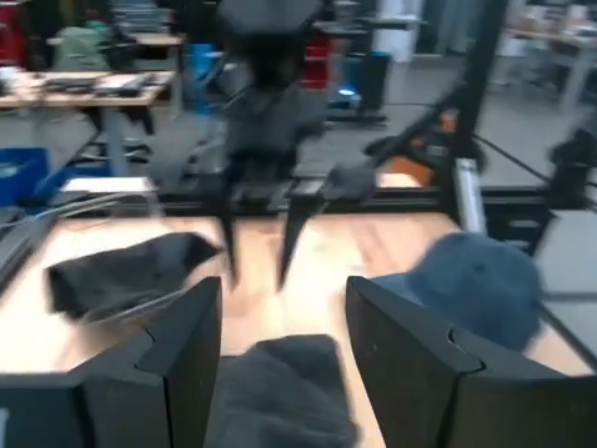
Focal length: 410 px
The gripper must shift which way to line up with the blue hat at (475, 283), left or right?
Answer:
Right.
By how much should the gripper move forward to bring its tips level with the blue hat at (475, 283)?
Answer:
30 centimeters.
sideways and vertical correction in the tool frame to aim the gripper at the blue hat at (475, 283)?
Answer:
24 centimeters to the right, 15 centimeters down.
